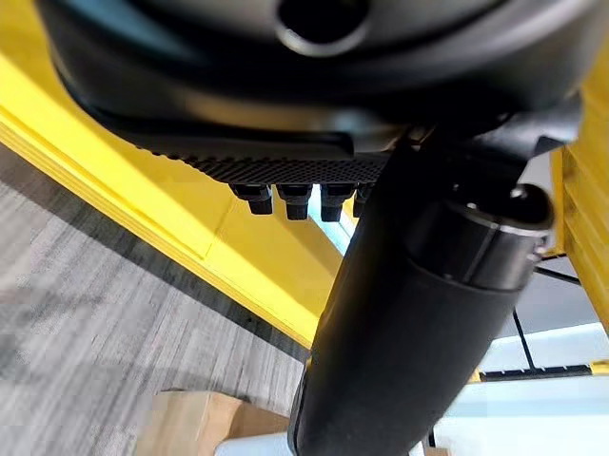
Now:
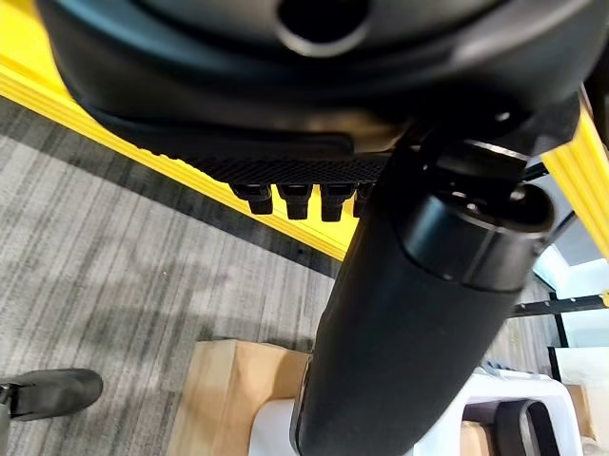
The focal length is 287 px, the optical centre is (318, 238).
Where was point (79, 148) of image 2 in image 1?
[99, 222]
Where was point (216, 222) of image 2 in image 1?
[189, 291]
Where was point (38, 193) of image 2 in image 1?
[61, 255]
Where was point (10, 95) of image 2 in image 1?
[96, 198]
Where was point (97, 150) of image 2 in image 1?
[112, 224]
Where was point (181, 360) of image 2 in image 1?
[145, 408]
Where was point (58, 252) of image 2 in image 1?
[67, 306]
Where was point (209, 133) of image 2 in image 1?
on the gripper
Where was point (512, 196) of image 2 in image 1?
on the gripper
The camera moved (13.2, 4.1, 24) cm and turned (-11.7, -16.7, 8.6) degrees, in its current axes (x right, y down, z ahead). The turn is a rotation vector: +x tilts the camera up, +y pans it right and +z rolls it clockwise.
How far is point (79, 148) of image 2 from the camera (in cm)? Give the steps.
Match in image 1: (99, 222)
Lens distortion: small
With the camera's turn undone = (99, 222) rotated by (11.7, 16.7, -8.6) degrees = (203, 192)
Shift in x = 203 − 79 = 124 px
Pixels from centre = 203 − 318 = -115 px
Depth = (focal length × move right − pixels from centre × move ahead) / shift = (287 × 13.2 − (-115) × 24) / 124 = (3788.4 − (-2760)) / 124 = 6548.4 / 124 = 52.8 cm
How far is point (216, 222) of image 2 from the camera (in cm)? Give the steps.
Match in image 1: (189, 291)
Lens distortion: small
With the camera's turn undone = (189, 291) rotated by (11.7, 16.7, -8.6) degrees = (286, 241)
Shift in x = 286 − 216 = 70 px
Pixels from centre = 286 − 318 = -32 px
Depth = (focal length × move right − pixels from centre × move ahead) / shift = (287 × 13.2 − (-32) × 24) / 70 = (3788.4 − (-768)) / 70 = 4556.4 / 70 = 65.1 cm
